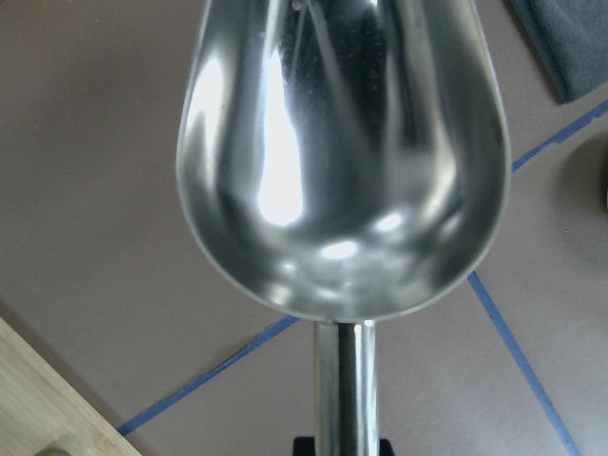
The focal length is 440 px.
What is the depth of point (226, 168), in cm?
13.6
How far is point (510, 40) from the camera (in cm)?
38.4
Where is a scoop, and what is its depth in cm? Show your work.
Pixel: (343, 144)
Edges: (191, 228), (496, 228)
Apparent size = 496 - 191 = 305 px
Physical size ~ 9.3 cm
Depth = focal length * physical size / apparent size = 440 * 9.3 / 305 = 13.4 cm
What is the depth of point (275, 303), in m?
0.12
